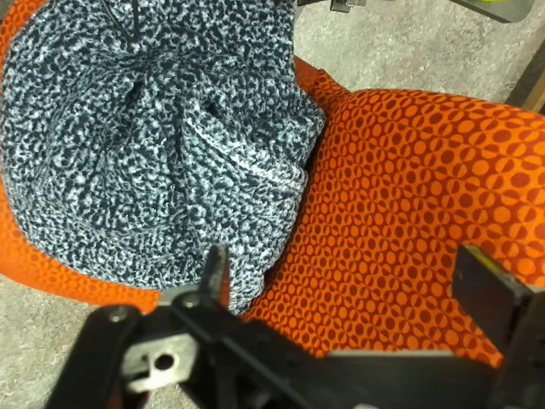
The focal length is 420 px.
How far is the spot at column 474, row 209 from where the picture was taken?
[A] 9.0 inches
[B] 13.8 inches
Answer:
[B]
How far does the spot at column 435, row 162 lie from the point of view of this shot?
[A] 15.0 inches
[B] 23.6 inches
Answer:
[A]
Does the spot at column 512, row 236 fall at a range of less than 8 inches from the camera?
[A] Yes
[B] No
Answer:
[B]
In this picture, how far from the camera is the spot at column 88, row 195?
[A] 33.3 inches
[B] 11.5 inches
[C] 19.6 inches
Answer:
[C]
